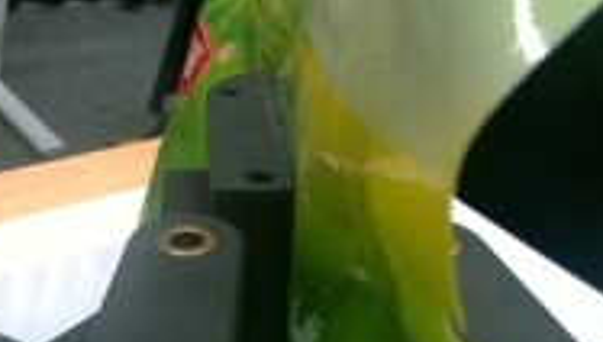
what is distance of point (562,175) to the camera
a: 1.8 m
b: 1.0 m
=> b
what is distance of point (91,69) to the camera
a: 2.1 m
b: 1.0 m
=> a
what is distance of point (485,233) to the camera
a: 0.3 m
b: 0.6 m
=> b
